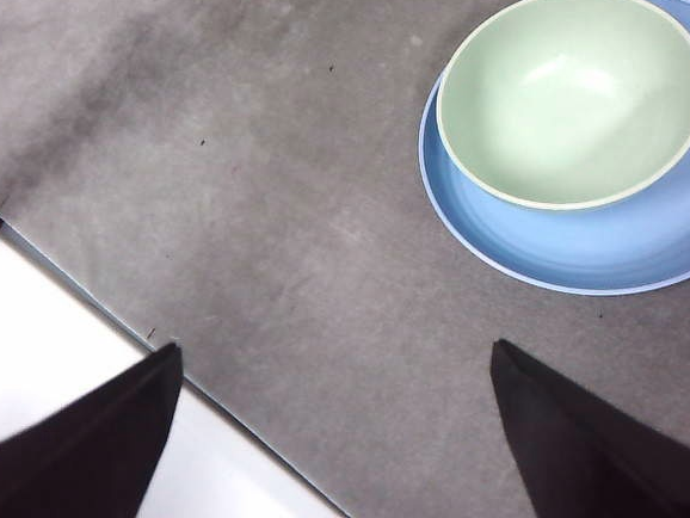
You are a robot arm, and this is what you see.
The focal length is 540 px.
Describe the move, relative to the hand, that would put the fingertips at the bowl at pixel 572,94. Right by 0.156 m, up by 0.026 m, forward by 0.261 m.
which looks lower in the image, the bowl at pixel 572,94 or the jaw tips The jaw tips.
